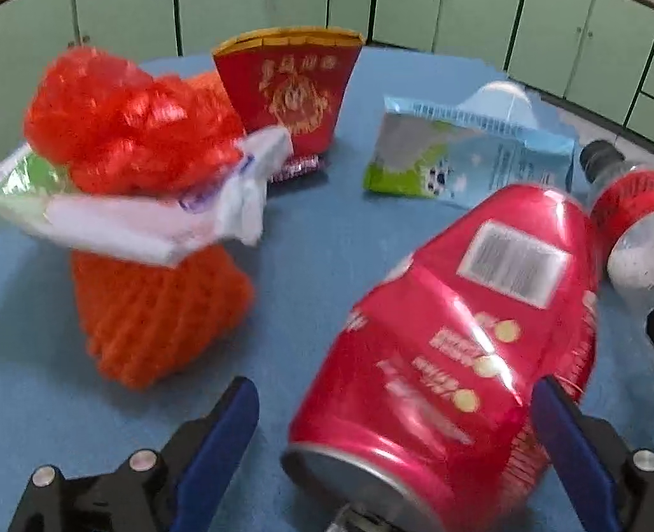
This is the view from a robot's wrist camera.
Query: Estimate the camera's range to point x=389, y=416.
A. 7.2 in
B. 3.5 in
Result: B. 3.5 in
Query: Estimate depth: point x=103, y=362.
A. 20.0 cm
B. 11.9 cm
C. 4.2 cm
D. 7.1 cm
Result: B. 11.9 cm
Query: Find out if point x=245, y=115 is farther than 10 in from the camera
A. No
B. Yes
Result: A. No
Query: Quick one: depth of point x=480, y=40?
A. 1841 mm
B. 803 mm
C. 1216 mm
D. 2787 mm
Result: A. 1841 mm
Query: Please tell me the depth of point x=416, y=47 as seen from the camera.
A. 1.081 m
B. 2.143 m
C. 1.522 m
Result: B. 2.143 m
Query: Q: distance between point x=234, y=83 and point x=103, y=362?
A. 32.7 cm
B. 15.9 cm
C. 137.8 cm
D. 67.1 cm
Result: B. 15.9 cm
